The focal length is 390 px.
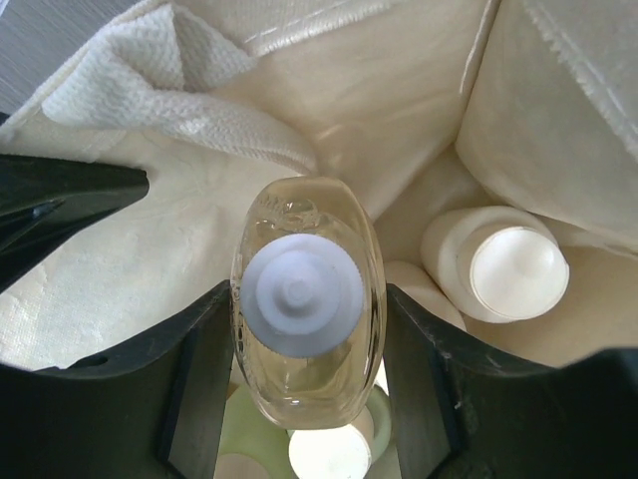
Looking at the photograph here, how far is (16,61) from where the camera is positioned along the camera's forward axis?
0.414 m

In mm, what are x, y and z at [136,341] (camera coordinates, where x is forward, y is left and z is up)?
(91, 41, -23)

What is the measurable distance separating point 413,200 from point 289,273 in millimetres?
266

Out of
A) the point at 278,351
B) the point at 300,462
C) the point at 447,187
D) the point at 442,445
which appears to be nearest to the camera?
the point at 442,445

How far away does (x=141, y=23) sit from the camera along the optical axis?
3.92 inches

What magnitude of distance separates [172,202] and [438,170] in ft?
0.795

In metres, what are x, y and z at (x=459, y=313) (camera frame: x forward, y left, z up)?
(0.237, -0.088, -0.042)

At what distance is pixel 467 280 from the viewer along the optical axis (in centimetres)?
20.8

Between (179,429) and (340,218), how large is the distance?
0.259ft

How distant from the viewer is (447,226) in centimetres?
25.6

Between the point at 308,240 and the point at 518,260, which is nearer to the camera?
the point at 308,240

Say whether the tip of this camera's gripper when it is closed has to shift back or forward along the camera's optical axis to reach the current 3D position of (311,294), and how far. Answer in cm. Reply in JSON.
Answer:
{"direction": "back", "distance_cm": 4.8}

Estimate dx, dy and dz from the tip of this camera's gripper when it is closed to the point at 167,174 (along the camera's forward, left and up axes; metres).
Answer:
(0.010, 0.057, 0.046)

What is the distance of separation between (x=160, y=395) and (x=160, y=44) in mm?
87

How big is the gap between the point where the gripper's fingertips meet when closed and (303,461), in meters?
0.124

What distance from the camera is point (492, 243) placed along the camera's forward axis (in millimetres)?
197

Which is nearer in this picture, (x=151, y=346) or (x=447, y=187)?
(x=151, y=346)

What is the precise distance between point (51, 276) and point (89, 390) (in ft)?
0.439

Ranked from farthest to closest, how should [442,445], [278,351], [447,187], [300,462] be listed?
[447,187] > [300,462] > [278,351] > [442,445]

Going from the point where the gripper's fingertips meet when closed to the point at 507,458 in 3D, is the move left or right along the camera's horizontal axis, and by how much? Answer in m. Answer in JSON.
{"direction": "right", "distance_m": 0.029}

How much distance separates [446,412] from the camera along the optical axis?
0.069m

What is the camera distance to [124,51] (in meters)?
0.101

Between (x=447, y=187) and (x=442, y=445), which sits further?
(x=447, y=187)

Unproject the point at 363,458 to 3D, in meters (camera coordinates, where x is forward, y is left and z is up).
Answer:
(0.213, -0.027, -0.118)

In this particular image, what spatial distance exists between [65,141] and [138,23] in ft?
0.139

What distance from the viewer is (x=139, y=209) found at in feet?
0.545

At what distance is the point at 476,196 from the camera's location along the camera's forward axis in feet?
1.096
